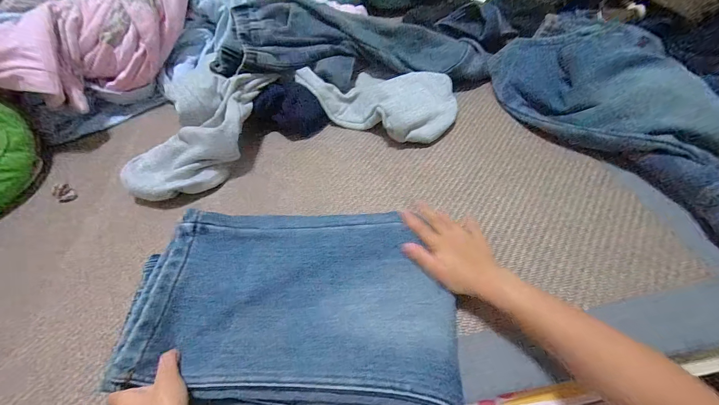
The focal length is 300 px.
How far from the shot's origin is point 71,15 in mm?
641

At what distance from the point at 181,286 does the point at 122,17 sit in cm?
65.9

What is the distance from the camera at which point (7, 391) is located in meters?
0.36

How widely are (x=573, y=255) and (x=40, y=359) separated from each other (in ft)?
2.24

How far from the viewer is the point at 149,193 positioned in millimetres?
519

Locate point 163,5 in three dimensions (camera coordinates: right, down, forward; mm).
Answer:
(-445, -448, 692)

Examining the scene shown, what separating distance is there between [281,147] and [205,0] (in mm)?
455

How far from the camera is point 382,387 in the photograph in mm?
262

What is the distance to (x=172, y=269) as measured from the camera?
1.216ft

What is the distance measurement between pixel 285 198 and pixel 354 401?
13.00 inches

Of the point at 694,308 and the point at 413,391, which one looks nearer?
the point at 413,391

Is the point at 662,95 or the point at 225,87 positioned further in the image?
the point at 225,87

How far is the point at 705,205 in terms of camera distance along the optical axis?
0.37 meters

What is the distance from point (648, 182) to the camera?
42.3 cm

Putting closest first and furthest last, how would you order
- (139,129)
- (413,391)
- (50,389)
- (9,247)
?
(413,391) < (50,389) < (9,247) < (139,129)

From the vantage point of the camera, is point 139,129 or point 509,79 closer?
point 509,79

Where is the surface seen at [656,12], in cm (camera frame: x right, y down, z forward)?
(54.4, -34.9, 55.8)

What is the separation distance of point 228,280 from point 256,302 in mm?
47

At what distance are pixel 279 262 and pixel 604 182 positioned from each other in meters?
0.47

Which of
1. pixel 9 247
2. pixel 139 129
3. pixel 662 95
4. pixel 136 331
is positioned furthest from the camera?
pixel 139 129

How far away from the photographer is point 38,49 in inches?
23.28

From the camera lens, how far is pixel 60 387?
0.36 metres

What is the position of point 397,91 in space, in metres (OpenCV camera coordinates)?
(0.071, -0.207, 0.568)
